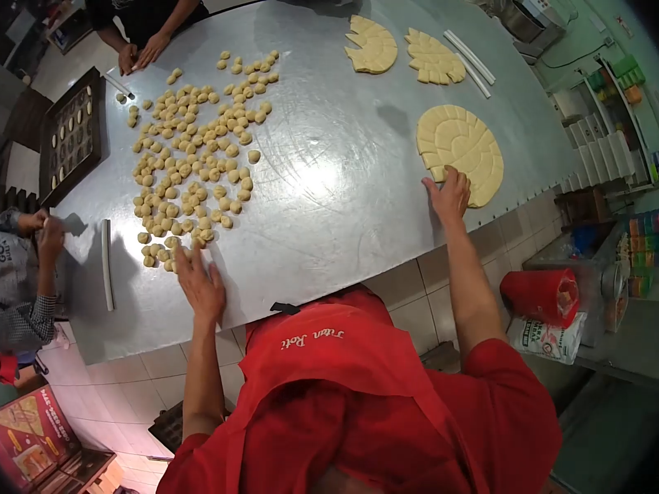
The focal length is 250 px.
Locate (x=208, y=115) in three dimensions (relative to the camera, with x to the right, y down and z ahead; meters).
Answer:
(-0.332, -0.362, 0.574)

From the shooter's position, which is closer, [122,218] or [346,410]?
[346,410]

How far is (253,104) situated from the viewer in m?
0.599

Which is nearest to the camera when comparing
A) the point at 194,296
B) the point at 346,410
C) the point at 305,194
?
the point at 346,410

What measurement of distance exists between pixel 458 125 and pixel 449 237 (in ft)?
1.238

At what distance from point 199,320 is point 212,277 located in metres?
0.106

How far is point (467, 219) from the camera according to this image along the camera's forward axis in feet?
2.089

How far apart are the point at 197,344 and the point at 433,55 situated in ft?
3.575

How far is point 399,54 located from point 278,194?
0.626m

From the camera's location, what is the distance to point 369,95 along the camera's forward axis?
0.629 metres

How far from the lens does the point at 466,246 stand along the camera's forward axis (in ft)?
1.568

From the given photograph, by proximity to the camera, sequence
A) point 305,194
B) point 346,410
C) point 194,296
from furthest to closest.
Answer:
1. point 305,194
2. point 194,296
3. point 346,410

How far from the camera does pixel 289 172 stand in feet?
1.962

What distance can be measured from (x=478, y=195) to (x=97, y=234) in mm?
1145

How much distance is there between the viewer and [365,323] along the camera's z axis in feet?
1.213

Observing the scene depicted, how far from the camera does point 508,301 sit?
4.964 ft

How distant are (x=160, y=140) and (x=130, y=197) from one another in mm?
186

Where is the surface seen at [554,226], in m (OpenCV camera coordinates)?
(1.896, -0.152, 1.495)

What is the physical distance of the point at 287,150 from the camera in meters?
0.601

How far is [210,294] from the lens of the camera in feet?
1.692

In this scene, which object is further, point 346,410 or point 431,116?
point 431,116

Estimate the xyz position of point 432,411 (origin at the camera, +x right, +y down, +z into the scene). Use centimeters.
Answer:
(9.4, 14.8, 17.9)
